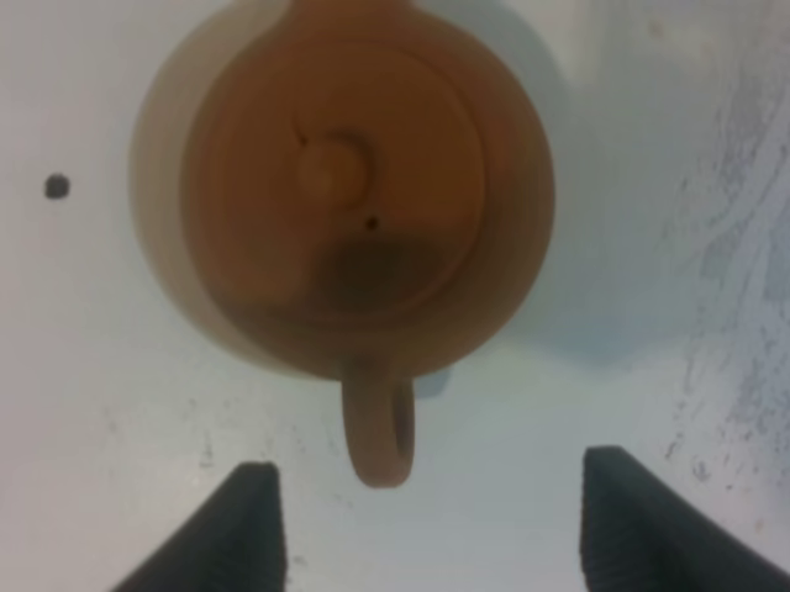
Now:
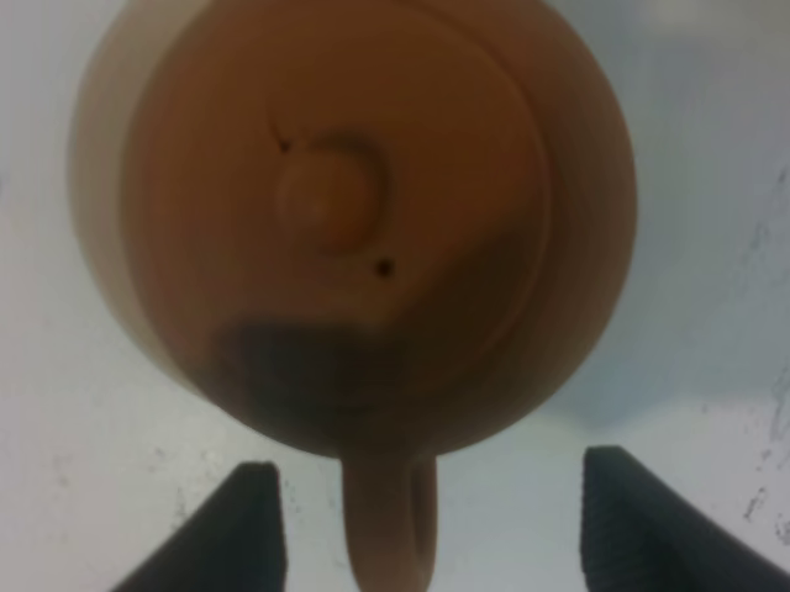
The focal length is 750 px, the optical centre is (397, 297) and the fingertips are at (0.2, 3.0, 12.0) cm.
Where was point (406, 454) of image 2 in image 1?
[390, 371]
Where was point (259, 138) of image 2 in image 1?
[286, 136]
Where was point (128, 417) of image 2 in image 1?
[168, 373]
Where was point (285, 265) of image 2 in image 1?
[303, 223]
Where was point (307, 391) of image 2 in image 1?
[317, 319]
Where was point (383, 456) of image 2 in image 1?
[372, 373]
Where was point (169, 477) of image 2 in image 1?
[199, 423]
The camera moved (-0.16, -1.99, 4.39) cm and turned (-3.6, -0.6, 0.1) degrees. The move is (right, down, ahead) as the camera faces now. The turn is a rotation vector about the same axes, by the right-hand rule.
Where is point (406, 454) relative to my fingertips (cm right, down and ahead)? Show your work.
Match in image 1: (390, 371)
Lens distortion: small
With the camera's turn undone = (390, 371) rotated by (3.6, 0.6, -0.1) degrees = (398, 324)
Shift in y = 324 - 454 = -130 px
Pixels from centre = 324 - 297 = 27 px
Depth = (focal length * move down - pixels from centre * move ahead) / shift = (750 * (-1.99) - 27 * 4.39) / (-130) = (-1492.5 - 118.53) / (-130) = -1611.03 / (-130) = 12.4 cm
Right of the camera = (x - centre x) * depth / focal length = (406 - 397) * 12.4 / 750 = 0.1 cm
Down from the camera = (y - centre y) * depth / focal length = (454 - 297) * 12.4 / 750 = 2.6 cm
Offset = (right, down, depth) - fingertips = (0.1, 2.6, 12.4) - (0.2, 3.0, 12.0) = (-0.1, -0.4, 0.4) cm
Is that point where the fingertips would close? maybe
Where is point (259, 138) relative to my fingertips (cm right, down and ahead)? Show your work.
Match in image 1: (286, 136)
Lens distortion: small
With the camera's turn undone = (286, 136) rotated by (3.6, 0.6, -0.1) degrees = (292, 86)
Shift in y = 86 - 138 = -52 px
Pixels from centre = 86 - 297 = -211 px
Depth = (focal length * move down - pixels from centre * move ahead) / shift = (750 * (-1.99) - (-211) * 4.39) / (-52) = (-1492.5 - (-926.29)) / (-52) = -566.21 / (-52) = 10.9 cm
Right of the camera = (x - centre x) * depth / focal length = (259 - 397) * 10.9 / 750 = -2.0 cm
Down from the camera = (y - centre y) * depth / focal length = (138 - 297) * 10.9 / 750 = -2.3 cm
Offset = (right, down, depth) - fingertips = (-2.0, -2.3, 10.9) - (0.2, 3.0, 12.0) = (-2.2, -5.3, -1.1) cm
Is that point where the fingertips would close? no
